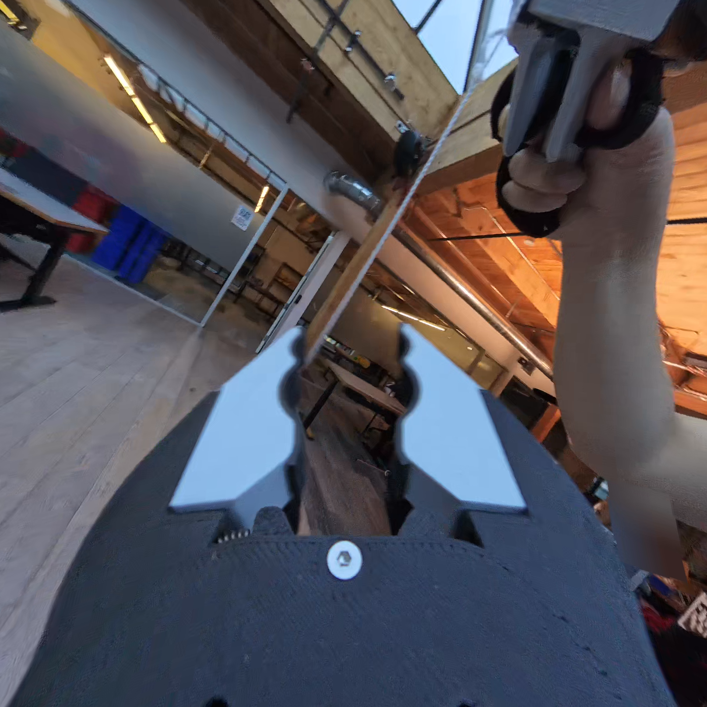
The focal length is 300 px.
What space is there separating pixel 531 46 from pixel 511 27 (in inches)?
0.51

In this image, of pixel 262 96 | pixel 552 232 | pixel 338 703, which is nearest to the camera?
pixel 338 703

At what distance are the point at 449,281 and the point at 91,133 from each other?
15.697 ft

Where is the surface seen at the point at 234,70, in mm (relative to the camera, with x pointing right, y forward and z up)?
(-1433, 3569, 3401)

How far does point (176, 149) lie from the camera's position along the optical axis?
384.3cm

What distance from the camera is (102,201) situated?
381.4 cm

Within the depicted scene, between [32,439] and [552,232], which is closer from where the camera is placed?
[552,232]

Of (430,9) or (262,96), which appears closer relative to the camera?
(430,9)

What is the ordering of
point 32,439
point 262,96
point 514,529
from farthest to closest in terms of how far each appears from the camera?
point 262,96, point 32,439, point 514,529

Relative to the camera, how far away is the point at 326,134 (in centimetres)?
409.1

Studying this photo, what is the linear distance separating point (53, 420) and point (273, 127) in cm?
408.0

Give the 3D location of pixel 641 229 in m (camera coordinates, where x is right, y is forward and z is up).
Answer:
(0.195, 0.201, 0.084)

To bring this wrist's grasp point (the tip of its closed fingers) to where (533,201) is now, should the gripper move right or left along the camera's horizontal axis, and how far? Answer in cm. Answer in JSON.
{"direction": "right", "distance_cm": 12.2}

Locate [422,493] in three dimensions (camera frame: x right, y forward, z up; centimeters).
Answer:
(1.6, 6.8, -3.2)

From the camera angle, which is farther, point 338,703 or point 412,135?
point 412,135

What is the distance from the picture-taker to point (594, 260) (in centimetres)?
22.7

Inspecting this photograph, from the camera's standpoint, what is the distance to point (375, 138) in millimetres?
3883

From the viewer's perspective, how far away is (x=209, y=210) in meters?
3.96

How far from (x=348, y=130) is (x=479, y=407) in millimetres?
5021

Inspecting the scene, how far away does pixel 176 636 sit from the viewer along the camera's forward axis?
4.2 centimetres

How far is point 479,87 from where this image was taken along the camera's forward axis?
2.83 m

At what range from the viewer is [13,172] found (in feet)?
7.93

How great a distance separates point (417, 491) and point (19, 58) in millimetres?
5468

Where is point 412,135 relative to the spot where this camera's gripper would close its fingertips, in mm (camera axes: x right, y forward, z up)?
(578, 2729, 2102)

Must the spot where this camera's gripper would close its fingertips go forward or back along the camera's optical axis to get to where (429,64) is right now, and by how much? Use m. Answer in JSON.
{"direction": "forward", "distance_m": 2.973}

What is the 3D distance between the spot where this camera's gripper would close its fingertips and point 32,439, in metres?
1.89

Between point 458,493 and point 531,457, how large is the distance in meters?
0.02
